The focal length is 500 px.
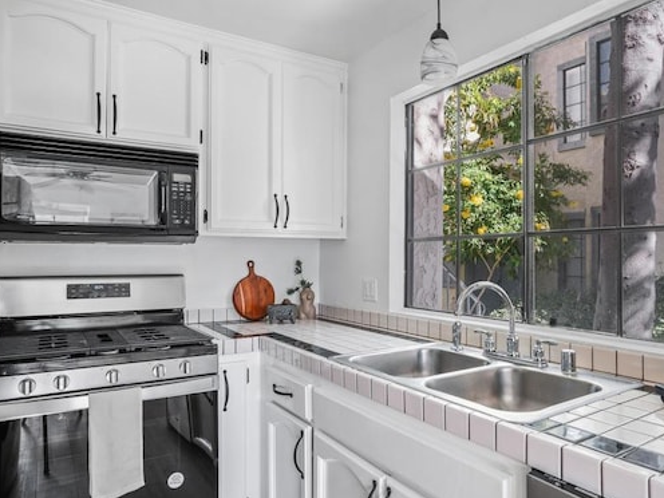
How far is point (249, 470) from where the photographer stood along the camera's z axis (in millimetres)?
2280

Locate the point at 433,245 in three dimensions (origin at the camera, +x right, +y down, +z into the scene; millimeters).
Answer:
(495, -16, 2397)

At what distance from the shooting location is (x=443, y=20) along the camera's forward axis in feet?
7.12

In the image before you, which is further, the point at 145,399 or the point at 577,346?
the point at 145,399

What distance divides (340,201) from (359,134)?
15.4 inches

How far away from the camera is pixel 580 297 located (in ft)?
5.48

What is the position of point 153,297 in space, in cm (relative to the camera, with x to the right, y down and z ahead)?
(-89, 25, 258)

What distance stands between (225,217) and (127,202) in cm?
45

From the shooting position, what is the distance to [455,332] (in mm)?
1889

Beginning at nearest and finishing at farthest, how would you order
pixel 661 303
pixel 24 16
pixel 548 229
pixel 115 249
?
pixel 661 303
pixel 548 229
pixel 24 16
pixel 115 249

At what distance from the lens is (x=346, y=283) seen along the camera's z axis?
113 inches

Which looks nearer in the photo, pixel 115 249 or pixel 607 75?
pixel 607 75

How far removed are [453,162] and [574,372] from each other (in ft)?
3.69

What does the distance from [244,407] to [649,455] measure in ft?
5.70

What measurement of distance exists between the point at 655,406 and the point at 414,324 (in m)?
1.23

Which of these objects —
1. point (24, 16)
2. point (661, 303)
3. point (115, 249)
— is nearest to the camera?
point (661, 303)

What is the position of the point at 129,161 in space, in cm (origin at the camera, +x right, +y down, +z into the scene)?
(-91, -40, 233)

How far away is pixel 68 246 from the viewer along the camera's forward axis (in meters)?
2.48

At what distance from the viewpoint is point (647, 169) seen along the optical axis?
1493mm

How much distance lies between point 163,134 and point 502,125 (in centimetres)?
155

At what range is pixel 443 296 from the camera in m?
2.35

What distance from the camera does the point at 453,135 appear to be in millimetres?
2295
